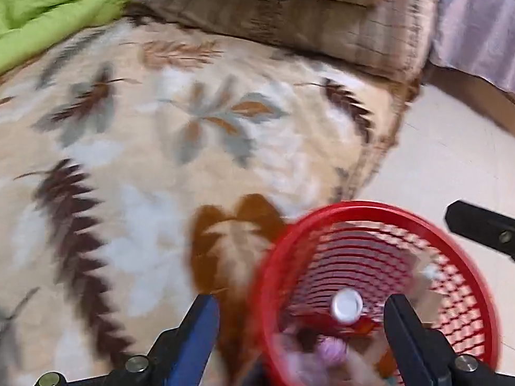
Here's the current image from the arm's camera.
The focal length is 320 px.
Operator: Horizontally in the photo, is the path from the purple crumpled ball to the leaf-patterned bed cover at (121, 161) to the right or to the left?
Robot: left
Operator: Which way across the photo must the red basket at (480, 286) be dragged so that it reaches the white bottle? Answer right or left.
Robot: left
Operator: In the image, should the red basket at (480, 286) move up or down to reach the leaf-patterned bed cover at (121, 161)?
Robot: up
Operator: To reach the purple crumpled ball in this image, which way should the leaf-patterned bed cover at (121, 161) go vertically?
Robot: down
Operator: If the robot picked up the white bottle and carried it over to the leaf-patterned bed cover at (121, 161), would it move up or down in the image?
Robot: up
Operator: For grasp planning: is the width of the white bottle less than 5 centimetres?
Robot: yep
